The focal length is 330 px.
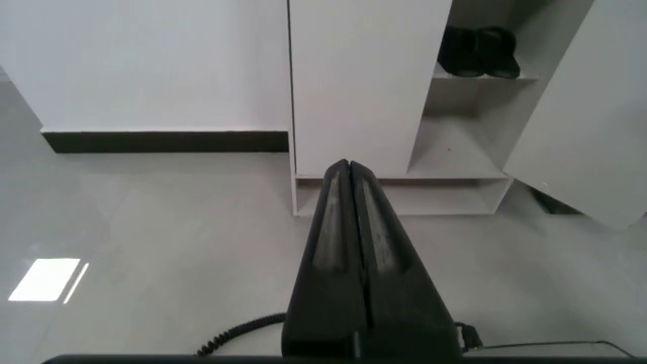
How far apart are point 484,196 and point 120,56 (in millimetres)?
935

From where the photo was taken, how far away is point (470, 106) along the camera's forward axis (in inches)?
35.50

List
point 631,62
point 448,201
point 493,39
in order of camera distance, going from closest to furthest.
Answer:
point 631,62 → point 493,39 → point 448,201

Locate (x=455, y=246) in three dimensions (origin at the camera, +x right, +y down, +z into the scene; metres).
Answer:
(0.307, 0.134, 0.747)

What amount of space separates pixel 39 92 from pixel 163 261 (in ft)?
1.79

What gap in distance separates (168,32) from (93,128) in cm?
36.7

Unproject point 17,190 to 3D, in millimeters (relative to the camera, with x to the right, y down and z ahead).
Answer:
(-765, 8, 825)

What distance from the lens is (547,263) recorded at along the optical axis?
71.5cm

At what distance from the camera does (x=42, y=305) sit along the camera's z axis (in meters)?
0.62

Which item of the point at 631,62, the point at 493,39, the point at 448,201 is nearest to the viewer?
the point at 631,62

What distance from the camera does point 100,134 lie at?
89.2 cm

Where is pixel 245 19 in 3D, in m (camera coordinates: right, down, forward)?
(-0.166, -0.369, 0.721)

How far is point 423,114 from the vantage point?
0.89m

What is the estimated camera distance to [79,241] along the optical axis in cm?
71.9

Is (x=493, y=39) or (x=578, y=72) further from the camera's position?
(x=493, y=39)

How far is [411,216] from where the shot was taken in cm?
80.7

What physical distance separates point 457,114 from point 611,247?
471 mm

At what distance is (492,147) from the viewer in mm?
778

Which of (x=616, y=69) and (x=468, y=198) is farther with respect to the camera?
(x=468, y=198)

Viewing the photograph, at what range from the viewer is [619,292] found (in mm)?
660

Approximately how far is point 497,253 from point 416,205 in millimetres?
208

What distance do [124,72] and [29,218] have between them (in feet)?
1.33

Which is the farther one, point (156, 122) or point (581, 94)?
point (156, 122)
